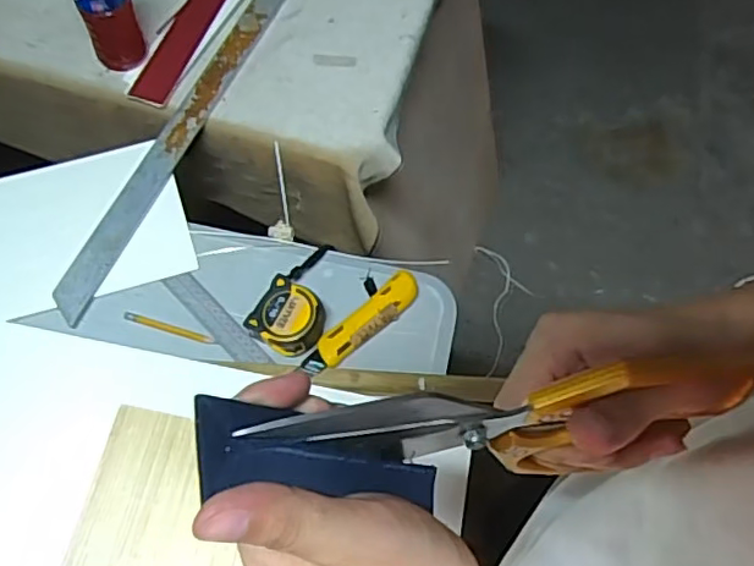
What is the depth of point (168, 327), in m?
0.703
